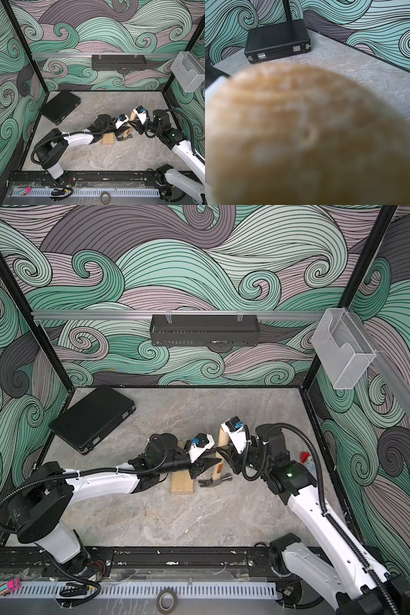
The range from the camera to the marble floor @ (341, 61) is 51.6 cm.
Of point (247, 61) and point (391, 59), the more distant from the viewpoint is point (247, 61).
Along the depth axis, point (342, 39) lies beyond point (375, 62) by 12.7 cm.
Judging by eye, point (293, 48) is 54.2 cm from the camera.
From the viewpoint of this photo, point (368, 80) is 44.3 cm away.
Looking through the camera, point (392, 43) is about 46.4 cm away.
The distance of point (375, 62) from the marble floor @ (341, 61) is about 14.3 cm.
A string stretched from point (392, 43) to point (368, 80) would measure 18.8 cm.
